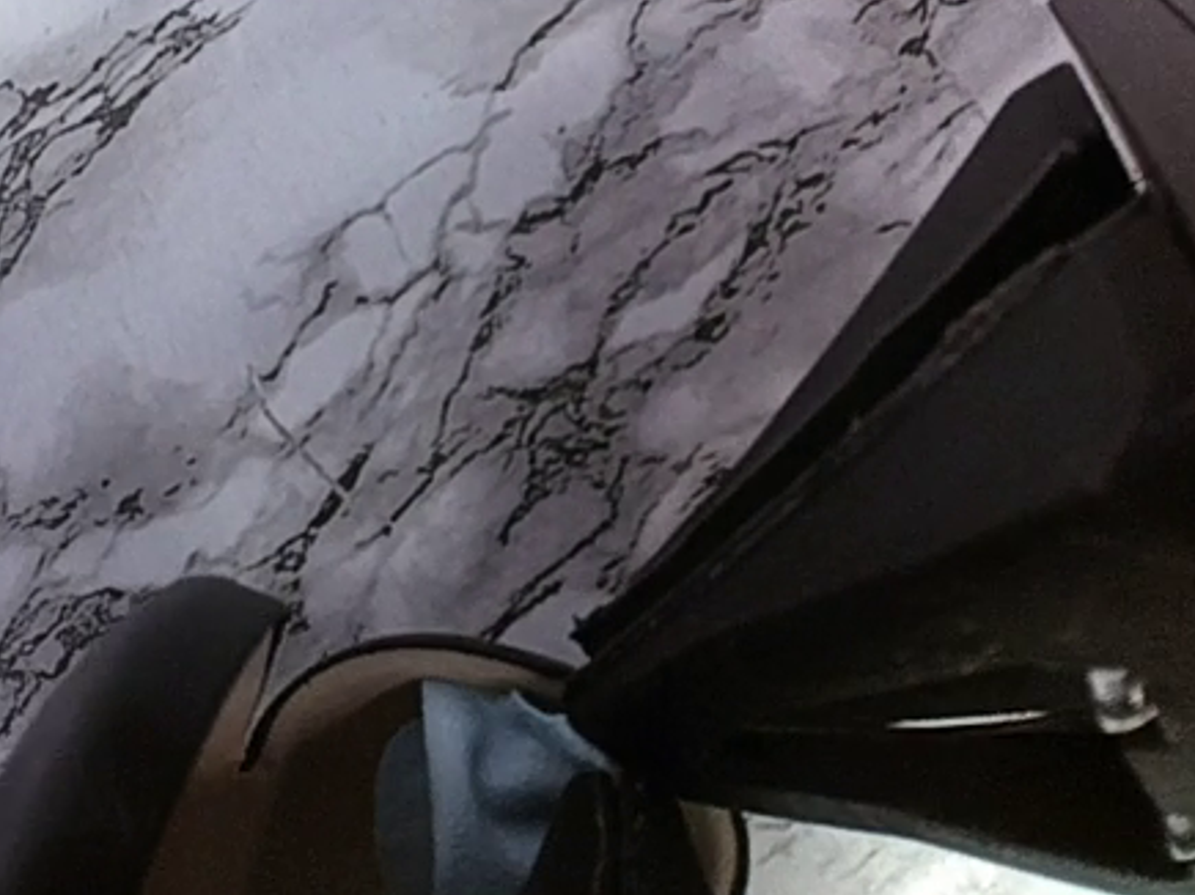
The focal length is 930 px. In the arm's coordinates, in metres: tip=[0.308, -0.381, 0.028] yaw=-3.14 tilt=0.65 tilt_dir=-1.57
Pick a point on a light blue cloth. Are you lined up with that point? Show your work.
Light blue cloth: pixel (473, 778)
Where the gripper would land if lowered straight down: (620, 772)
Gap right in the image ≈ -0.016 m
Gap up in the image ≈ 0.004 m
Image right, in the arm's axes = (cos(yaw), sin(yaw)) = (cos(-3.14), sin(-3.14)) = (-1.000, -0.002)
Image up, in the arm's axes = (-sin(yaw), cos(yaw)) = (0.002, -1.000)
Move = gap right × image right + gap up × image up = -0.016 × (-1.000, -0.002) + 0.004 × (0.002, -1.000) = (0.016, -0.004) m
New position = tip + move = (0.308, -0.381) + (0.016, -0.004) = (0.324, -0.385) m
Length of the move = √(0.016² + (-0.004)²) = 0.016 m
Lined up (within 0.02 m)? 0.016 < 0.02, so yes
